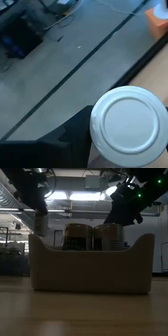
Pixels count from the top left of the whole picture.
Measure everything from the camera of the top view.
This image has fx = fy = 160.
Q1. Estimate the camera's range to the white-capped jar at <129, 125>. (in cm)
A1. 8.2 cm

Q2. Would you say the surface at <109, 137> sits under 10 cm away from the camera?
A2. yes

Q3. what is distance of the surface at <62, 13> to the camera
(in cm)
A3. 313.0 cm

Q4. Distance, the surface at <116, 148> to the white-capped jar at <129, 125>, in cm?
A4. 1.4 cm

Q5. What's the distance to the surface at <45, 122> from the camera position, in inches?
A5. 68.0 in

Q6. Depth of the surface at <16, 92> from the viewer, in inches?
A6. 91.2 in

